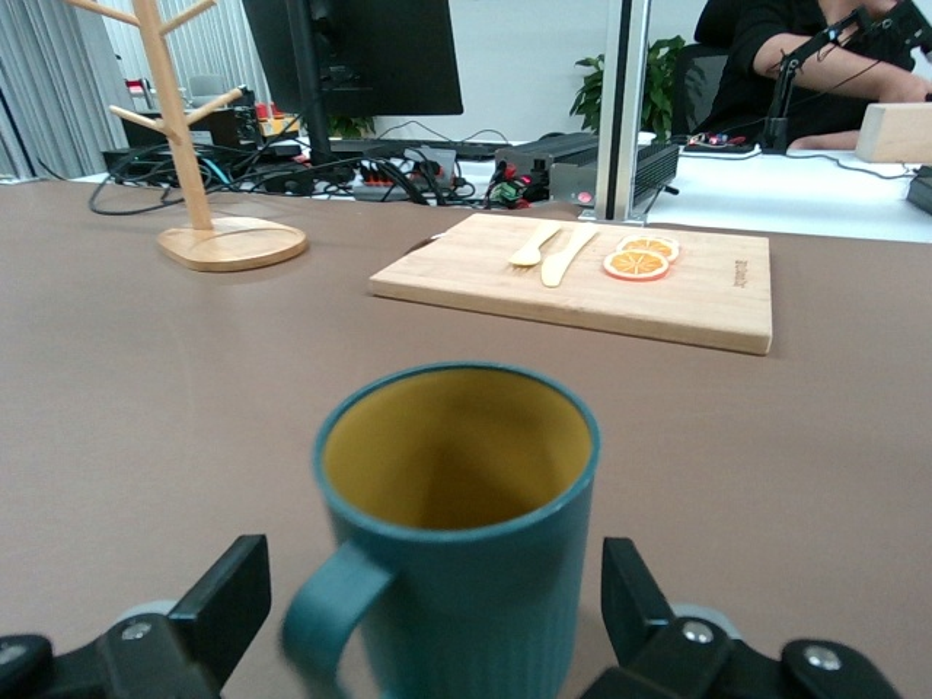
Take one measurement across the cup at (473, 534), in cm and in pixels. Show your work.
Actual span ≈ 6.9 cm
Edges: (329, 516), (584, 549)
Apparent span = sqrt((584 - 329)^2 + (549 - 516)^2) = 257 px
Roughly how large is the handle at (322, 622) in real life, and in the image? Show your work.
Actual span ≈ 3.0 cm
Edges: (296, 666), (365, 553)
Apparent span = sqrt((365 - 296)^2 + (666 - 553)^2) = 132 px
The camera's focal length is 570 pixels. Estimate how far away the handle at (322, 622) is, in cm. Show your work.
Distance = focal length * actual span / apparent span = 570 * 3.0 / 132 = 13.0 cm
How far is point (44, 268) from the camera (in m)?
0.624
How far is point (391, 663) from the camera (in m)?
0.162
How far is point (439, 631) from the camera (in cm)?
14.5
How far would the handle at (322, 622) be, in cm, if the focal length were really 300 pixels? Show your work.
Distance = focal length * actual span / apparent span = 300 * 3.0 / 132 = 6.8 cm
